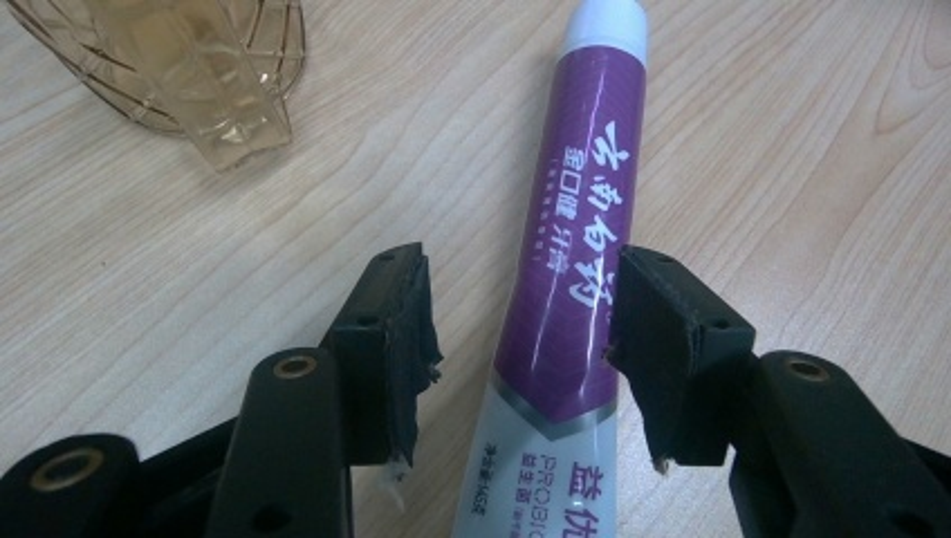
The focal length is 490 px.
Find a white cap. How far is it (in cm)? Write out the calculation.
Location: (602, 30)
Opposite edges: (571, 22), (647, 33)
Span in pixels = sqrt((647 - 571)^2 + (33 - 22)^2) = 77 px
Physical span ≈ 2.4 cm
Depth = focal length * physical span / span in pixels = 490 * 2.4 / 77 = 15.3 cm
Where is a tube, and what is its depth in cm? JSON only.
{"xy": [539, 485], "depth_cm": 11.6}
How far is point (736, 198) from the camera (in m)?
0.17
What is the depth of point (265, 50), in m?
0.15
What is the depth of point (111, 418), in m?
0.13
